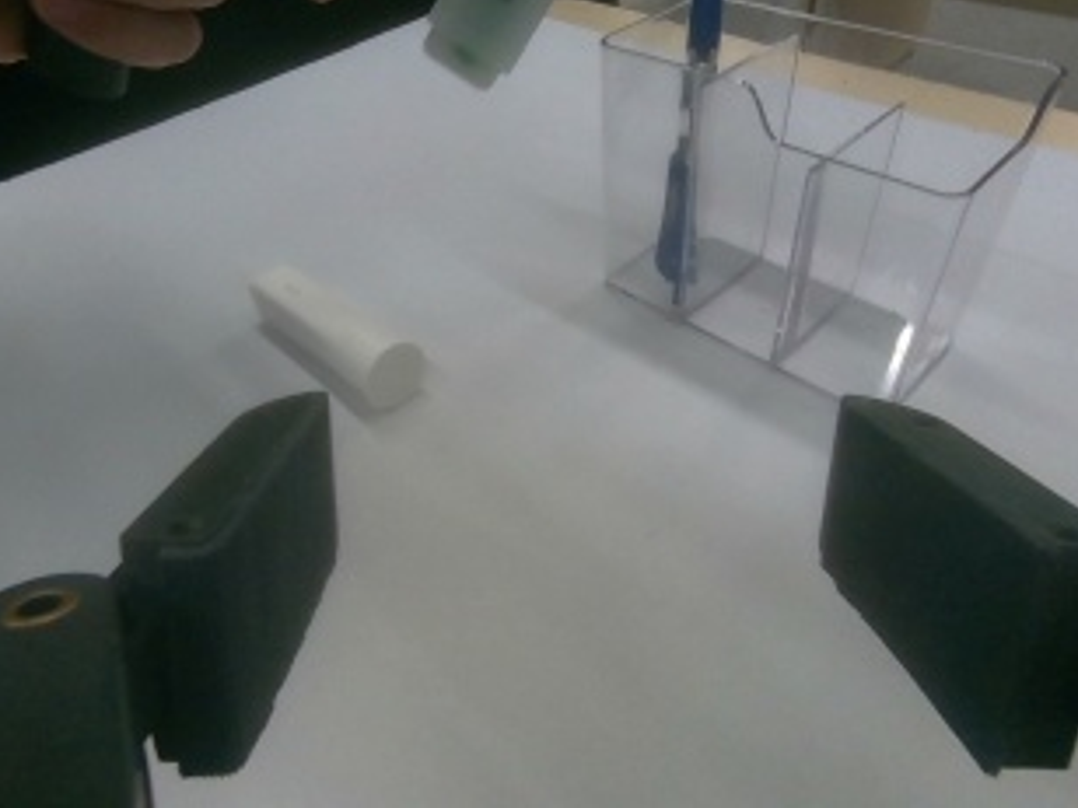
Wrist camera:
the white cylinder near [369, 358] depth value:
0.267 meters.
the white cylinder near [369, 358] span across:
0.024 meters.
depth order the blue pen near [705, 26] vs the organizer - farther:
The blue pen.
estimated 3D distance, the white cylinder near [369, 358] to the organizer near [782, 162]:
0.148 meters.
